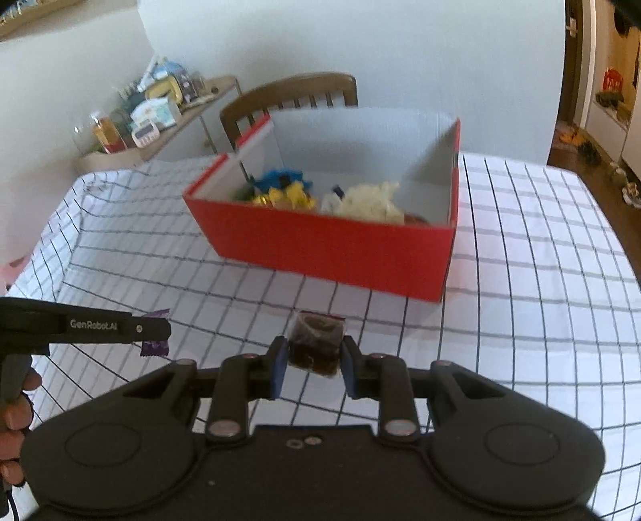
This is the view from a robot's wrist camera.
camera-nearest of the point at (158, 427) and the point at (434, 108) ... The point at (158, 427)
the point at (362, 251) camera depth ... 0.254 m
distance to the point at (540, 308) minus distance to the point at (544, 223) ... -0.064 m
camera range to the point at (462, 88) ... 0.826 m
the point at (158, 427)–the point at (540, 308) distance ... 0.334 m
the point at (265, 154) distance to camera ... 0.416 m
